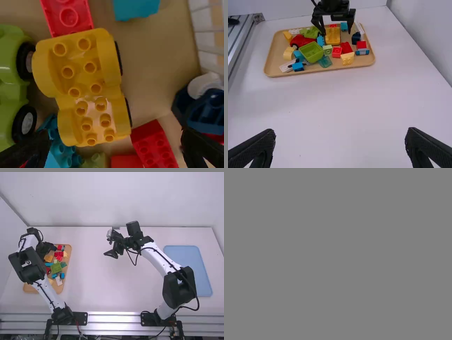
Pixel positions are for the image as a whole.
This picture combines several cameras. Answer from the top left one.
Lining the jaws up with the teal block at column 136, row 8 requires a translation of 0.015m to the right and 0.080m up.
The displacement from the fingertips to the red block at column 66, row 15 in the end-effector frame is 0.036m to the left, 0.075m up and 0.042m forward.
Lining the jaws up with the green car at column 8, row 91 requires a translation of 0.077m to the left and 0.026m up.
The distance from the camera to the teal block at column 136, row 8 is 0.097m.
